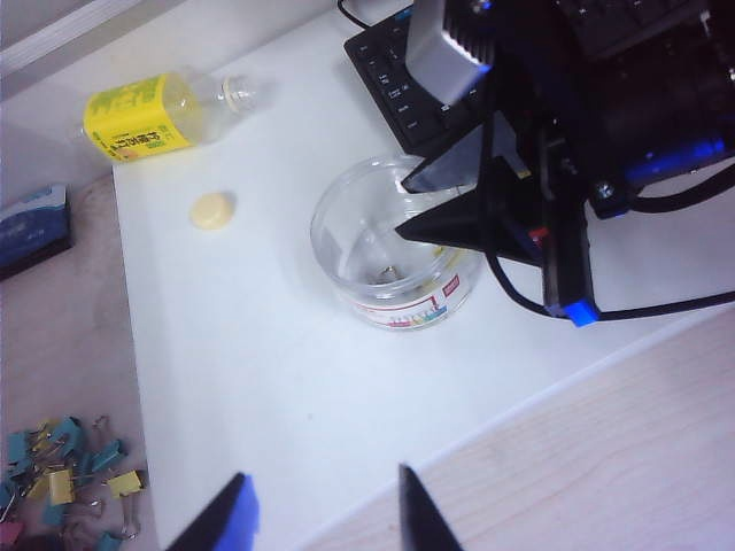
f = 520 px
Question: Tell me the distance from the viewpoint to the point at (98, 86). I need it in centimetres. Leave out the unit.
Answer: 53.6

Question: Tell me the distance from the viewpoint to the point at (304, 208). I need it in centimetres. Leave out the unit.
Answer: 43.3

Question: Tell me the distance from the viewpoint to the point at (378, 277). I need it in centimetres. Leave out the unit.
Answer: 37.9

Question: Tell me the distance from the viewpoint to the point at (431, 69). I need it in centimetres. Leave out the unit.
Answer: 18.8

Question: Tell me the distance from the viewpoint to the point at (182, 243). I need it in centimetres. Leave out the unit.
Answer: 45.3

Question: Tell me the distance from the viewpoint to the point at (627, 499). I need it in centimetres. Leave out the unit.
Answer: 32.3

